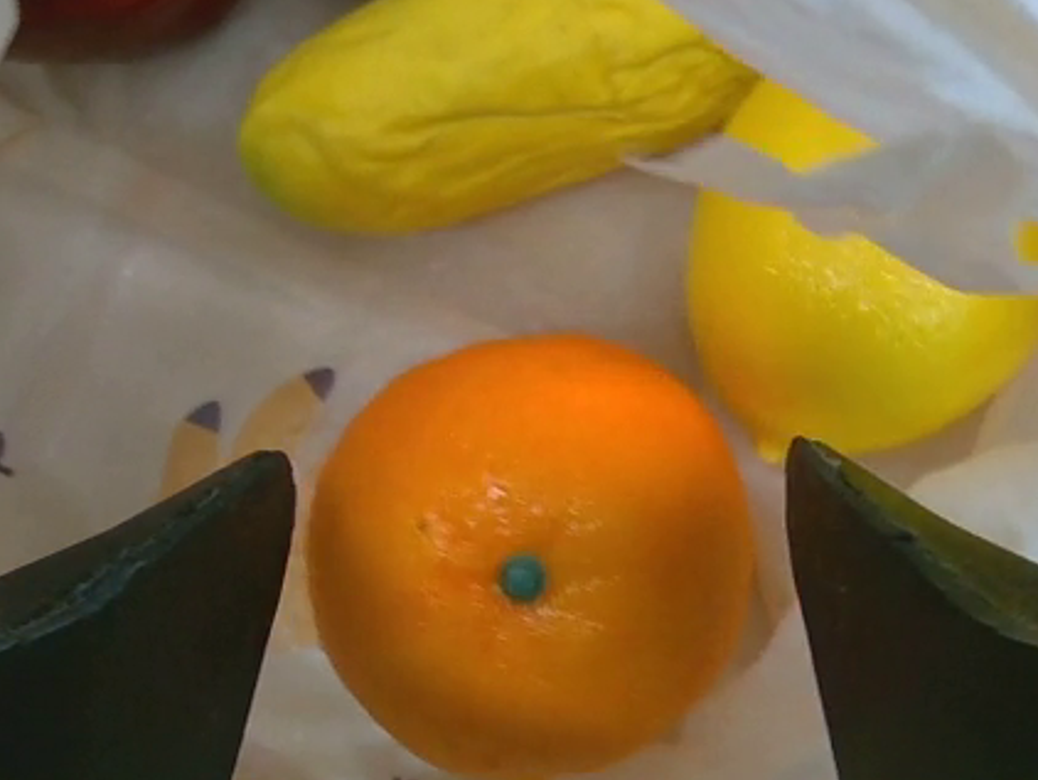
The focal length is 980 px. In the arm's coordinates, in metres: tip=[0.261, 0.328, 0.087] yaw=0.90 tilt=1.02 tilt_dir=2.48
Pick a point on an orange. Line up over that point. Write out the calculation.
Orange: at (530, 547)
Going straight down, the gripper lands at: (521, 472)
Offset right in the picture ≈ 0.002 m
Offset up in the picture ≈ -0.010 m
Picture right, in the arm's axes = (cos(yaw), sin(yaw)) = (cos(0.90), sin(0.90)) = (0.622, 0.783)
Picture up, in the arm's axes = (-sin(yaw), cos(yaw)) = (-0.783, 0.622)
Move = offset right × picture right + offset up × picture up = 0.002 × (0.622, 0.783) + (-0.010) × (-0.783, 0.622) = (0.009, -0.005) m
New position = tip + move = (0.261, 0.328) + (0.009, -0.005) = (0.270, 0.323) m
Distance to move = √(0.009² + (-0.005)²) = 0.010 m
Lined up before moving (within 0.02 m)? 0.010 < 0.02, so yes
